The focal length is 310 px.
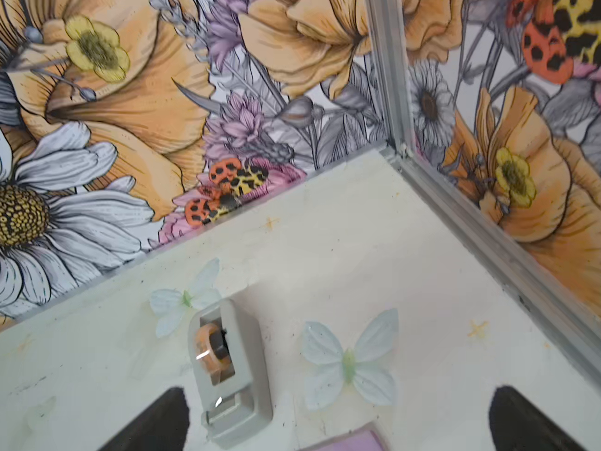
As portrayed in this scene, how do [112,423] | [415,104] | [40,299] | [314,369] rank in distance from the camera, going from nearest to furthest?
[314,369], [112,423], [415,104], [40,299]

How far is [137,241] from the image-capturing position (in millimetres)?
554

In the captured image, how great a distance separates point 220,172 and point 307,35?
232 mm

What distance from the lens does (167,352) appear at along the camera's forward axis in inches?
15.40

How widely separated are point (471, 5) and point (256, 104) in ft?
0.973

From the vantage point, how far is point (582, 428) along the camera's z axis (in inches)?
7.85

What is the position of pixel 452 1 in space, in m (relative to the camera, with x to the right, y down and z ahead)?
(0.159, -0.217, 0.304)

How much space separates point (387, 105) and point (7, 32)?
0.469 metres

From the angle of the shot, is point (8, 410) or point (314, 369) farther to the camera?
point (8, 410)

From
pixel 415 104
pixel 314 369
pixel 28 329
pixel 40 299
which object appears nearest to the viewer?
pixel 314 369

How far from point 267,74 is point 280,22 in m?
0.063

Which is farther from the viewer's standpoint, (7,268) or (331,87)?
(7,268)

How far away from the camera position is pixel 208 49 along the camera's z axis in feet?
1.364

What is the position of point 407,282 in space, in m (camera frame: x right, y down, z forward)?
(0.119, 0.059, 0.328)

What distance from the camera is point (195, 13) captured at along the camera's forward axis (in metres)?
0.391

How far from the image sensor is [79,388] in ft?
1.332

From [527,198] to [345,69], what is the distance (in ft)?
1.007

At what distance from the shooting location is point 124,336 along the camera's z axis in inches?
17.13

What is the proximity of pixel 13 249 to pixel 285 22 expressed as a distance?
495 millimetres

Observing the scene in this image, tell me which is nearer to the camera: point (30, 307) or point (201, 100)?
point (201, 100)

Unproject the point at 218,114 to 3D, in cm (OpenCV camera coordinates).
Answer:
(-11.3, -14.8, 46.4)

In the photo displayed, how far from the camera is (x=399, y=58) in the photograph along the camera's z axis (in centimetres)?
44.2

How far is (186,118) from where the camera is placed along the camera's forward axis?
0.458 metres
